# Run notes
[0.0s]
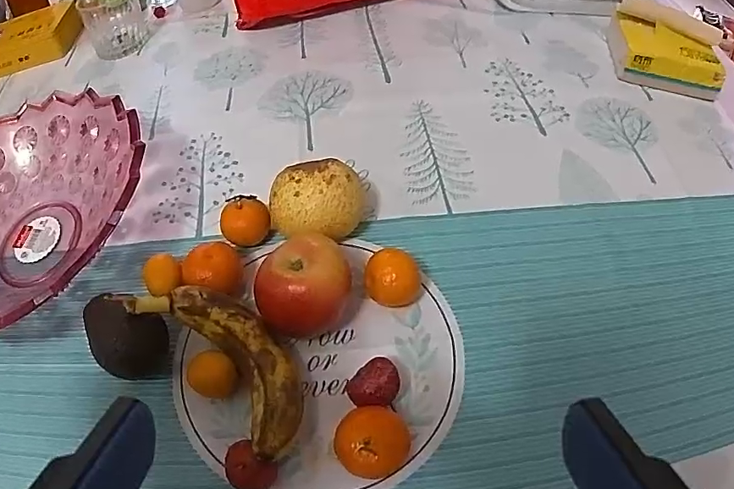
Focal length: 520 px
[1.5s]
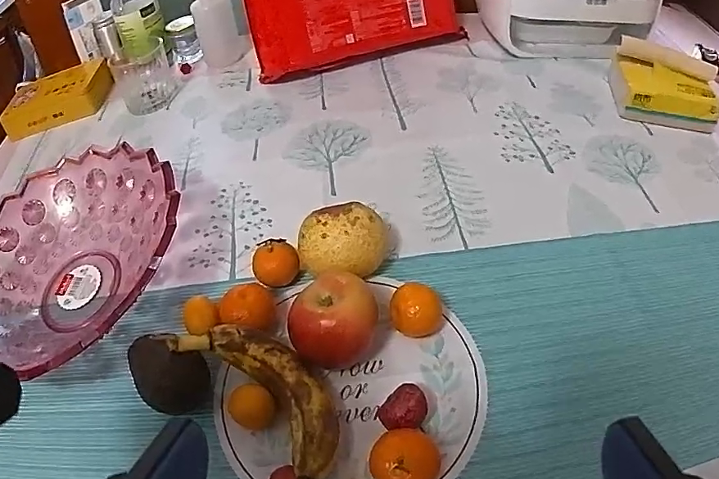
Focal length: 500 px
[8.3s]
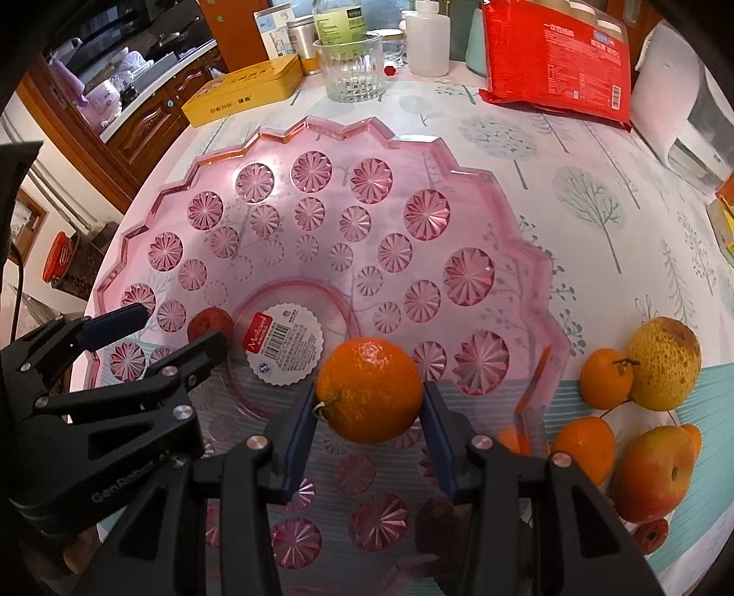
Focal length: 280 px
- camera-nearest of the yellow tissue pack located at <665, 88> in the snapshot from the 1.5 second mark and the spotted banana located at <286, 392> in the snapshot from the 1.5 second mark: the spotted banana
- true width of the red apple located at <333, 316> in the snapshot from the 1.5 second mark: 0.068 metres
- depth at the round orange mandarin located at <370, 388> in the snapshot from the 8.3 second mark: 0.099 metres
